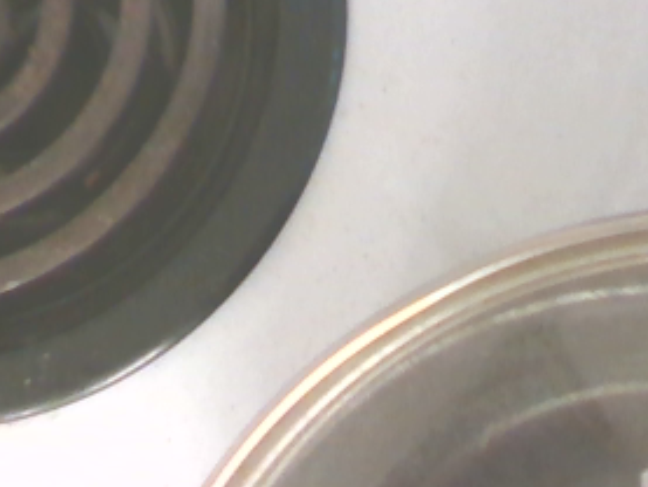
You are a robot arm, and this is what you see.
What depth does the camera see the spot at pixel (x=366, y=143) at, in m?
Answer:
0.322 m
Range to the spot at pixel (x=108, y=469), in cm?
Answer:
32.0 cm
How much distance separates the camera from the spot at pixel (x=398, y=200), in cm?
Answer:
31.8 cm
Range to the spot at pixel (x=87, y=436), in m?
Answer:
0.322 m
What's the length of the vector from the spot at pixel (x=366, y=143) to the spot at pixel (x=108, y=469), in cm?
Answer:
9.3 cm
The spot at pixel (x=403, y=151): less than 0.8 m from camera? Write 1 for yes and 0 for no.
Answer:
1
